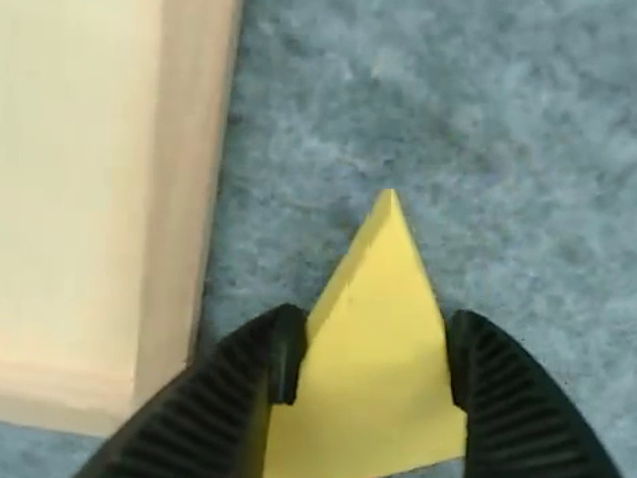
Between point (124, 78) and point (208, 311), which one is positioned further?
point (208, 311)

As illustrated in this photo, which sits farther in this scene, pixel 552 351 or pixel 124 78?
pixel 552 351

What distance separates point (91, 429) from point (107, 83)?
7.5 centimetres

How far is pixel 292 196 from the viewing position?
111 millimetres

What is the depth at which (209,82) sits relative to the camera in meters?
0.09

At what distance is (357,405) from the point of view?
0.383 feet

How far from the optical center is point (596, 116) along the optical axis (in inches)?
3.87

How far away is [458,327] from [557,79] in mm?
47

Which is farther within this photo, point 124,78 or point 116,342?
point 116,342

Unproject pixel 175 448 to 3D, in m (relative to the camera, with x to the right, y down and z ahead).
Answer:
(-0.020, 0.029, 0.089)

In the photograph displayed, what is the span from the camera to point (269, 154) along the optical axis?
107 millimetres

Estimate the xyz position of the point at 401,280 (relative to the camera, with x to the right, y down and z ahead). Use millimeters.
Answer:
(14, 7, 106)

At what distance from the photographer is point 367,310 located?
10.8cm

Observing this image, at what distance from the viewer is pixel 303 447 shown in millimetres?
121

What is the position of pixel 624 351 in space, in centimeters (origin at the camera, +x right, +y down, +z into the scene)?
(6.4, 2.3, 12.5)

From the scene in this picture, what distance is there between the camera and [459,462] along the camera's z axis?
0.14 meters

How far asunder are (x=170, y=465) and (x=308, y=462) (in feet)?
0.14

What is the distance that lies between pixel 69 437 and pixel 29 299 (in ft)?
0.14

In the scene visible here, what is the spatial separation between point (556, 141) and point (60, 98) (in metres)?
0.08

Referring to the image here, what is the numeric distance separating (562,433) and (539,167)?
4.4cm

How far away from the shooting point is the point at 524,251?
11.4 cm
